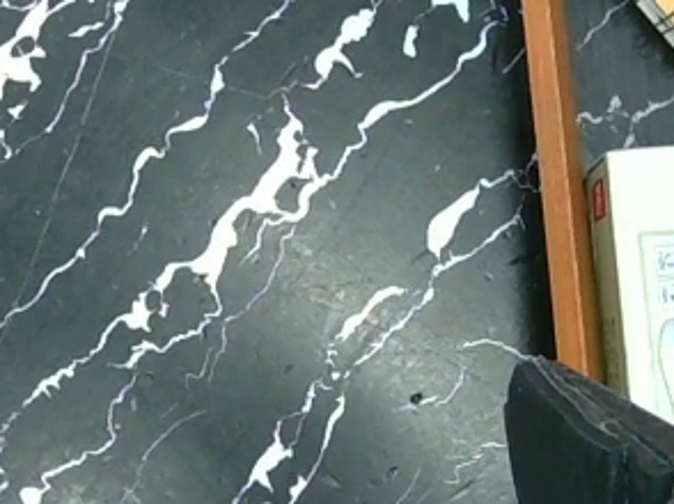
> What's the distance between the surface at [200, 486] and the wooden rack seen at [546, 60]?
about 17.6 cm
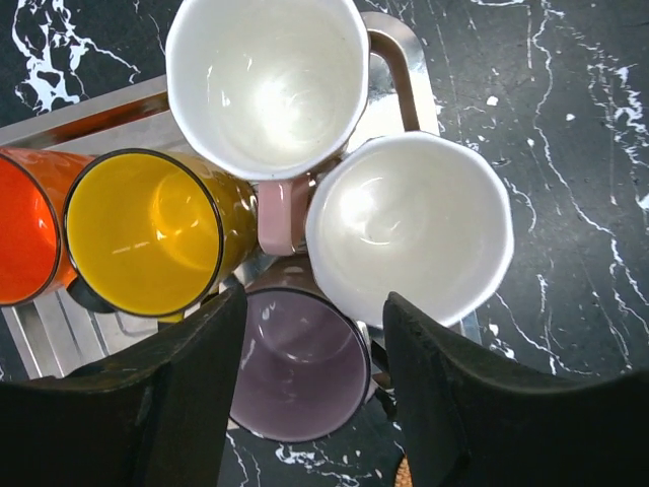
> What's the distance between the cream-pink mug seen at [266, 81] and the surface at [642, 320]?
about 29.0 cm
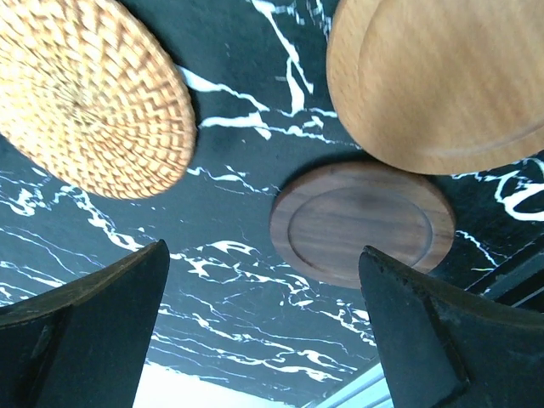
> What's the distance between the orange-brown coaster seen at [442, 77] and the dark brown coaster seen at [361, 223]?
about 7.5 cm
